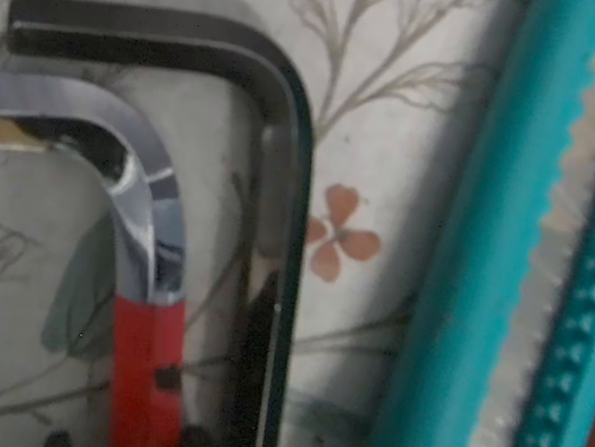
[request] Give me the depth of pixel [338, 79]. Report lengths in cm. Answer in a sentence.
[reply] Pixel [338, 79] has a depth from the camera of 9.6 cm.
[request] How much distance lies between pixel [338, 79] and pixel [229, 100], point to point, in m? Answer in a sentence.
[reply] A straight line from pixel [338, 79] to pixel [229, 100] would be 0.017 m long.
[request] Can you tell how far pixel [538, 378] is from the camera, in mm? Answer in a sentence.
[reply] The distance from the camera to pixel [538, 378] is 111 mm.
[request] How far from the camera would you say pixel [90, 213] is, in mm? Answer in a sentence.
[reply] The camera is separated from pixel [90, 213] by 89 mm.
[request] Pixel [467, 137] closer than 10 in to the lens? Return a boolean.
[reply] true
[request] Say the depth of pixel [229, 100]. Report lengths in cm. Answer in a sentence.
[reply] The distance from the camera to pixel [229, 100] is 9.1 cm.
